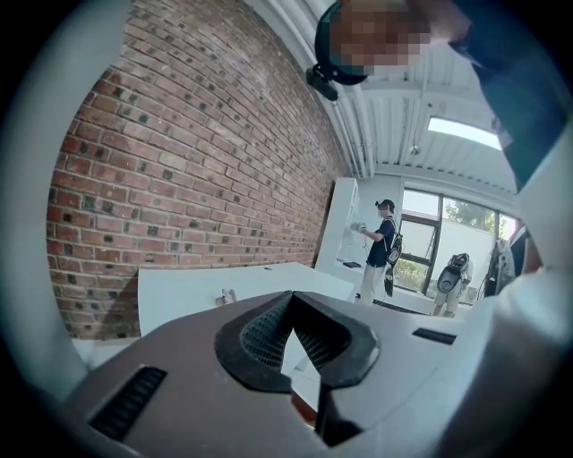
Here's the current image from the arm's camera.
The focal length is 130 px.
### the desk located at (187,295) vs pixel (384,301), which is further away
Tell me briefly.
That would be pixel (384,301).

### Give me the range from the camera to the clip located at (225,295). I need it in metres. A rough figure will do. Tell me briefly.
It's about 0.4 m away.

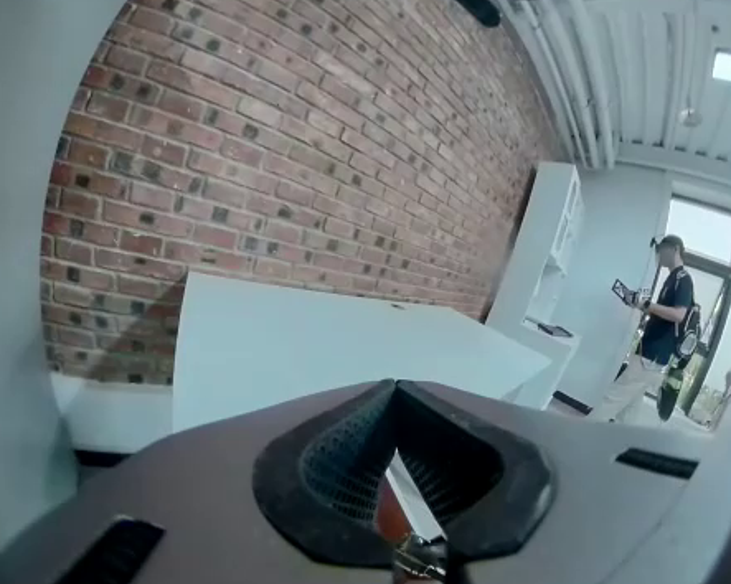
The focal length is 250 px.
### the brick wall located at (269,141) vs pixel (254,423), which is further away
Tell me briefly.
That would be the brick wall located at (269,141).

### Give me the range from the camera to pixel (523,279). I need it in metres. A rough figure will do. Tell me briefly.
It's about 1.5 m away.

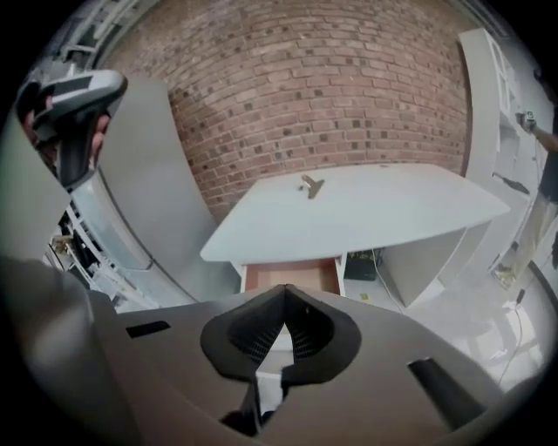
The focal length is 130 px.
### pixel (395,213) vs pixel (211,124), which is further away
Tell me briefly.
That would be pixel (211,124).

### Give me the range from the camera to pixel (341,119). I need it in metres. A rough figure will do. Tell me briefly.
It's about 0.6 m away.

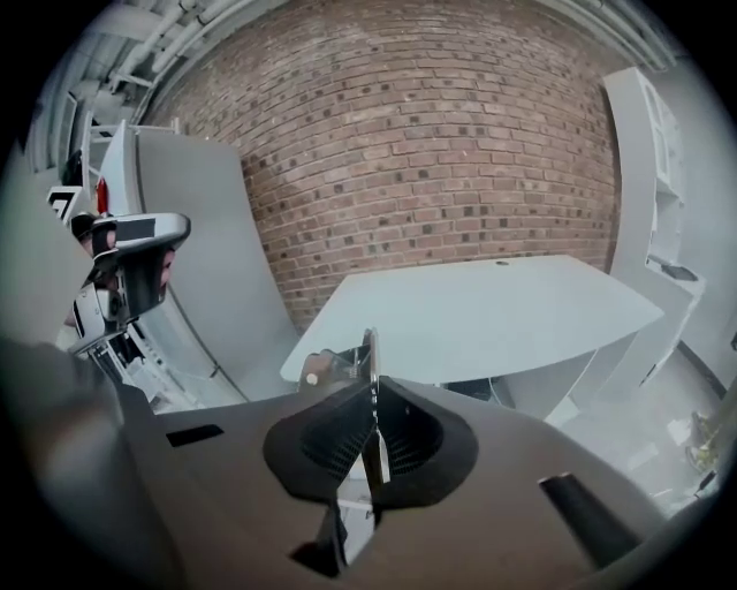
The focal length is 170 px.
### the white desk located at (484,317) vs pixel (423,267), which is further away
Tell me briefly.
That would be pixel (423,267).

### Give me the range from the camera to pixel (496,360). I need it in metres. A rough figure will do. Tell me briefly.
It's about 0.3 m away.

